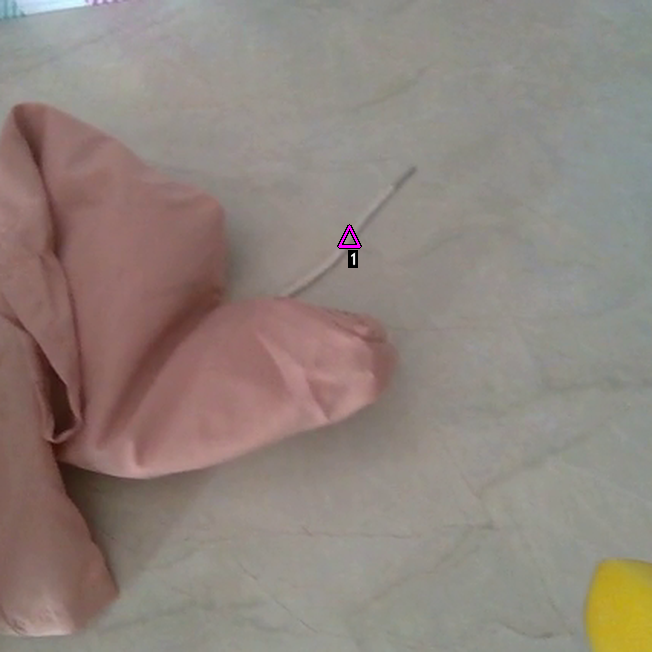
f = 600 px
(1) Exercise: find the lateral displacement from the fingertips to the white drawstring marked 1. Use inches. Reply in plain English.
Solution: About 1.9 inches to the right.
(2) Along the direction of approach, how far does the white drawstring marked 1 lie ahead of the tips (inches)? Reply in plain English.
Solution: Something like 12.8 inches.
